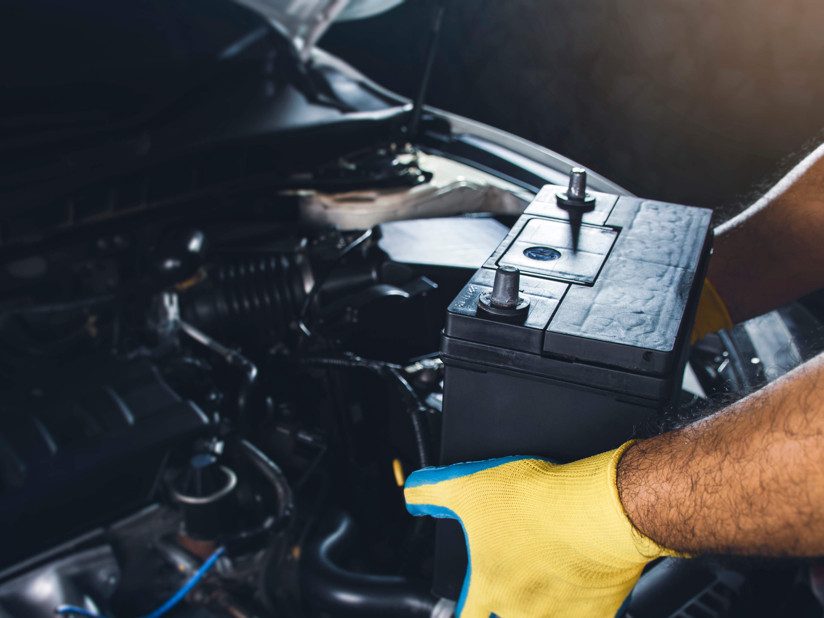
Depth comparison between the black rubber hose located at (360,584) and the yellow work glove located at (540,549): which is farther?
black rubber hose
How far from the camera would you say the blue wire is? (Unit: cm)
64.5
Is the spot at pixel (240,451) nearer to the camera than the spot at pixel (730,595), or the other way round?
spot at pixel (730,595)
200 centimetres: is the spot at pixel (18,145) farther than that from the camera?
nope
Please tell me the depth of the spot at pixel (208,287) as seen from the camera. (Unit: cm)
79.3
